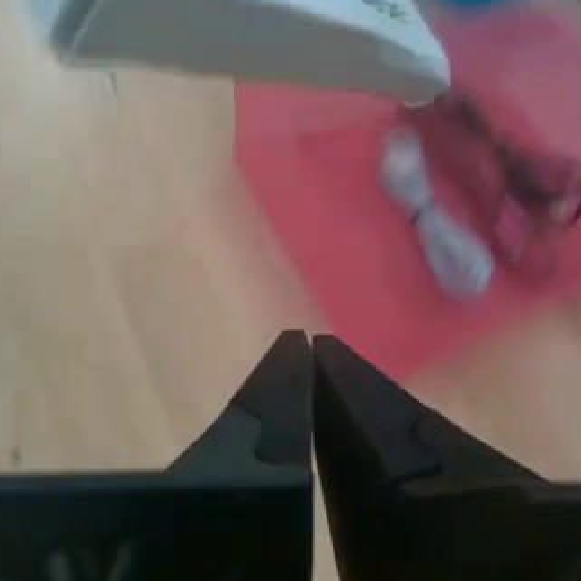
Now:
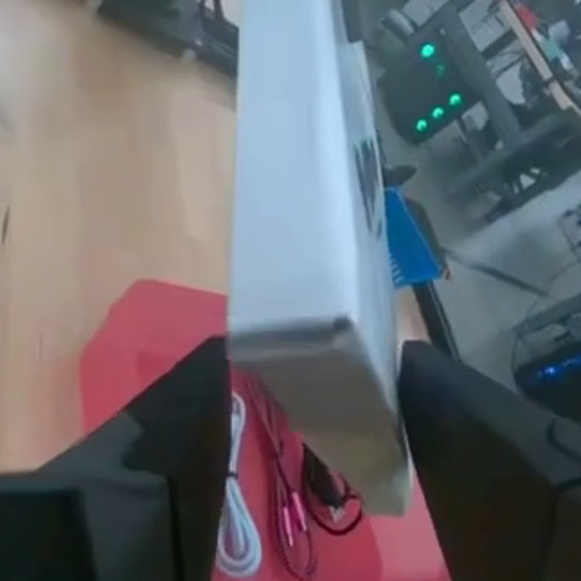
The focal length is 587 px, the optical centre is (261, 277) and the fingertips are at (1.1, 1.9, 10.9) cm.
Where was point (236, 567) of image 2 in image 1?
[465, 281]
